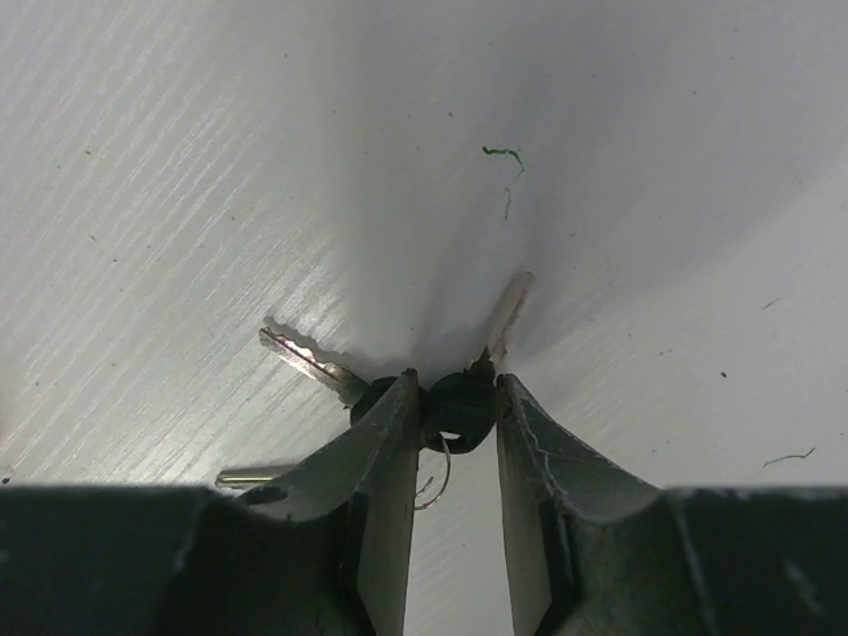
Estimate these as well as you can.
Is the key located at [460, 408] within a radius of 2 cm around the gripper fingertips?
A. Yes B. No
A
